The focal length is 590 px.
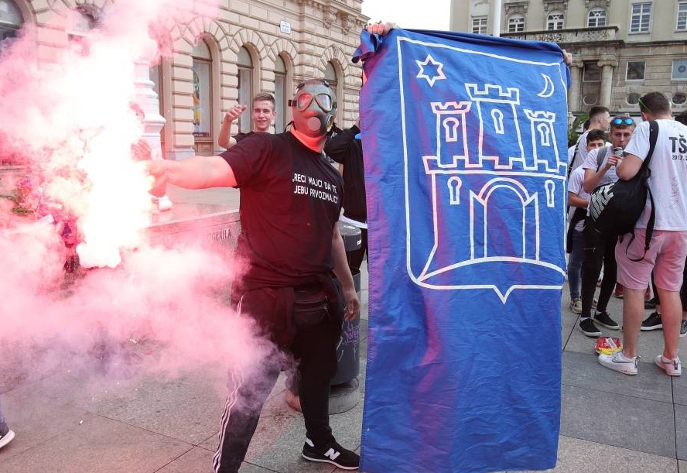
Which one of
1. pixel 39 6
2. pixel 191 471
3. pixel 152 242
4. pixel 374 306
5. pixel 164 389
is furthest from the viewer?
pixel 39 6

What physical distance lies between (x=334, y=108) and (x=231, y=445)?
163cm

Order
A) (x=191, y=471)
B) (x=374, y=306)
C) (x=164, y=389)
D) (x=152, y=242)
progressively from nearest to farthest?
(x=374, y=306), (x=191, y=471), (x=164, y=389), (x=152, y=242)

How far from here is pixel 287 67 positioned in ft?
52.2

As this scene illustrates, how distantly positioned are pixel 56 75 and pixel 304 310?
3.84 meters

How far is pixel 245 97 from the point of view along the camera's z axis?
473 inches

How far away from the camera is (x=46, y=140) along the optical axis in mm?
4738

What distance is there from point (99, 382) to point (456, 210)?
2.85 m

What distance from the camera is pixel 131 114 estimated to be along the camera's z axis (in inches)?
178

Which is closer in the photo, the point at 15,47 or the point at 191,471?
the point at 191,471

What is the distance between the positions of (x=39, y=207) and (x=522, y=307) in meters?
3.60

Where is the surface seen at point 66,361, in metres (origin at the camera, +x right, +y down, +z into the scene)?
(-2.01, 0.90, 4.17)

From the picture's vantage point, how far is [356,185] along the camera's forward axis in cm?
433

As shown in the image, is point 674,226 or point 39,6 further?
point 39,6

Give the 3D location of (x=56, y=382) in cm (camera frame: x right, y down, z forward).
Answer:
(-200, 101, 398)

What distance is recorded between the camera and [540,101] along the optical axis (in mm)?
2925

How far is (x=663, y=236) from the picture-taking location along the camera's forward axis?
14.6ft

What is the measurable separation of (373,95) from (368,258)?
73 cm

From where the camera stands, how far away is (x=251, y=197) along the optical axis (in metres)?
2.67

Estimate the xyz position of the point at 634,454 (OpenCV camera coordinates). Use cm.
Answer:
(161, 121, 342)

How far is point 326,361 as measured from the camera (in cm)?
287

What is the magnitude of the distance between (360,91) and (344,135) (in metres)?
1.58

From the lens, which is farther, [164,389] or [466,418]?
[164,389]
